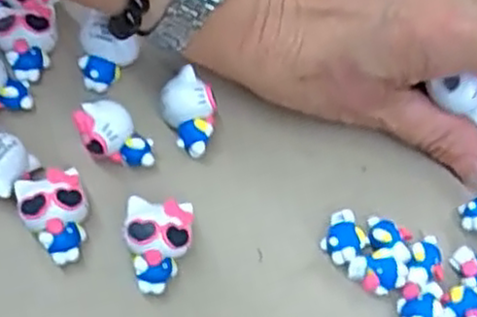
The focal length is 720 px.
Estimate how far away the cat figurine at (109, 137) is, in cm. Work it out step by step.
Edges: (85, 102), (139, 167)
Physical size ~ 3.4 cm
Size in pixels = sqrt((139 - 85)**2 + (167 - 102)**2) = 85 px
Depth = focal length * physical size / size in pixels = 720 * 3.4 / 85 = 28.8 cm
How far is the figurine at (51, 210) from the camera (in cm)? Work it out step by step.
Edges: (57, 167), (57, 265)
Physical size ~ 3.8 cm
Size in pixels = 265 - 167 = 98 px
Depth = focal length * physical size / size in pixels = 720 * 3.8 / 98 = 27.9 cm
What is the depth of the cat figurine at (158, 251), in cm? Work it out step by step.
Edges: (157, 203), (157, 295)
Physical size ~ 3.6 cm
Size in pixels = 295 - 203 = 92 px
Depth = focal length * physical size / size in pixels = 720 * 3.6 / 92 = 28.2 cm
